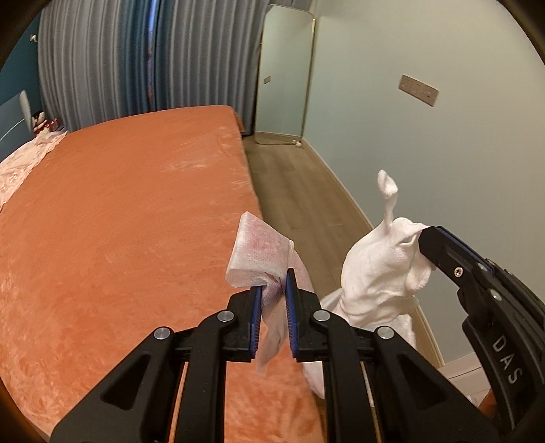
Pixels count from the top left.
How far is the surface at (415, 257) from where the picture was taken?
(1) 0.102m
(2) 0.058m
1
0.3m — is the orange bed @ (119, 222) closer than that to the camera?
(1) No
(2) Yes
1
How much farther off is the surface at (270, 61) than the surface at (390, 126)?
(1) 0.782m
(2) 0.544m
2
